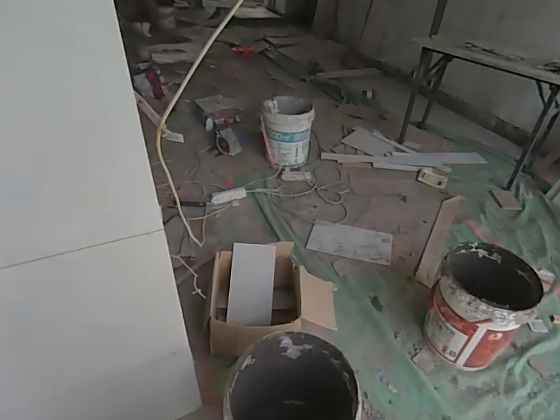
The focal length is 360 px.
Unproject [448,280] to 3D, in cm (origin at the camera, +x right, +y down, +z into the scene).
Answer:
(54.6, 22.8, 111.9)

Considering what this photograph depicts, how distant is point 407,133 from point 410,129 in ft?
0.119

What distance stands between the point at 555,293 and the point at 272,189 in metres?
1.492

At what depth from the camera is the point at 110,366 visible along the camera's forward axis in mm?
909

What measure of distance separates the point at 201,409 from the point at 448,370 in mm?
844

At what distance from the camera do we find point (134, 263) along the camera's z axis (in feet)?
2.797

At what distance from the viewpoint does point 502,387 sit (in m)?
1.193

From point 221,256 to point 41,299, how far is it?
67.9cm

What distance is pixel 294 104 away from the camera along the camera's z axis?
2292 mm

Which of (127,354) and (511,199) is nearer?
(127,354)

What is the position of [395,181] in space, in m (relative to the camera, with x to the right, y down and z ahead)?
(0.722, -0.182, 2.191)

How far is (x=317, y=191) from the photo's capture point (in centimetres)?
211.4

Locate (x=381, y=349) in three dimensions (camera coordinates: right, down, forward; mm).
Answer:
(375, 511, 1297)

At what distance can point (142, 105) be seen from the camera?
733mm

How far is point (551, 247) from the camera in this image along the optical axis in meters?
1.863

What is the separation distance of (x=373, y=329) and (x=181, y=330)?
0.762 metres

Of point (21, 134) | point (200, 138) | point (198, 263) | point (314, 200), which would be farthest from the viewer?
point (200, 138)

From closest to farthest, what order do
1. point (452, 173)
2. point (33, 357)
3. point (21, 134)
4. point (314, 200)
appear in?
point (21, 134), point (33, 357), point (314, 200), point (452, 173)

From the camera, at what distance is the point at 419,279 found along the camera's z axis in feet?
5.118

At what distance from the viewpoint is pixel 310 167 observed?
7.551 ft

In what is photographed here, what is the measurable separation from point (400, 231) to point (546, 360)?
818 millimetres

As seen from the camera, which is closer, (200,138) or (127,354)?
(127,354)

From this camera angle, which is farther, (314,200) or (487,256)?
(314,200)
